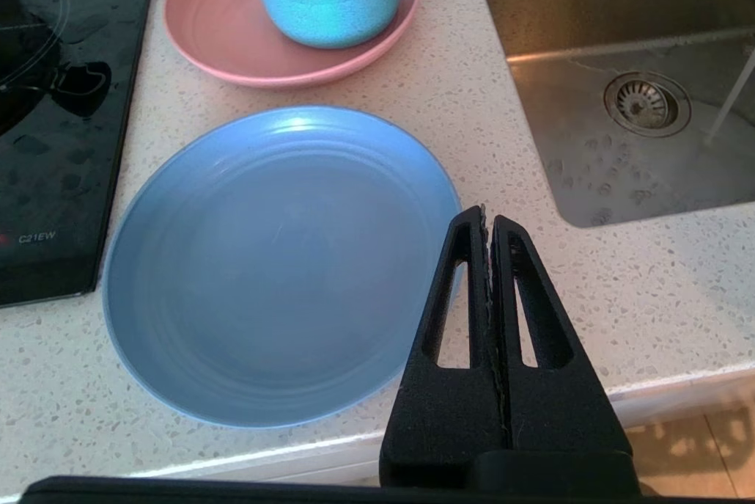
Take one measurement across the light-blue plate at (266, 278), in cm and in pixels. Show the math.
True span: about 20.4 cm
Edges: (214, 423), (329, 106)
Span in pixels = sqrt((329 - 214)^2 + (423 - 106)^2) = 337 px
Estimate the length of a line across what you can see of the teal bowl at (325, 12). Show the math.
True span: about 9.5 cm
Edges: (267, 12), (395, 12)
Span in pixels = 395 - 267 = 128 px
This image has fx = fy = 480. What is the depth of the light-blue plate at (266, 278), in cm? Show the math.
Depth = focal length * true span / span in pixels = 480 * 20.4 / 337 = 29.1 cm
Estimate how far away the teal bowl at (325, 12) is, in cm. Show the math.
Depth = focal length * true span / span in pixels = 480 * 9.5 / 128 = 35.6 cm
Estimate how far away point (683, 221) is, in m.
0.311
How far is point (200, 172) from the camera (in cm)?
31.2
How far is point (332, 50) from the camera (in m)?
0.376
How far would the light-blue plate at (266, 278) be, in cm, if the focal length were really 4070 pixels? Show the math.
Depth = focal length * true span / span in pixels = 4070 * 20.4 / 337 = 246.4 cm
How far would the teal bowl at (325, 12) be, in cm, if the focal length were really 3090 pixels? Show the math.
Depth = focal length * true span / span in pixels = 3090 * 9.5 / 128 = 229.3 cm
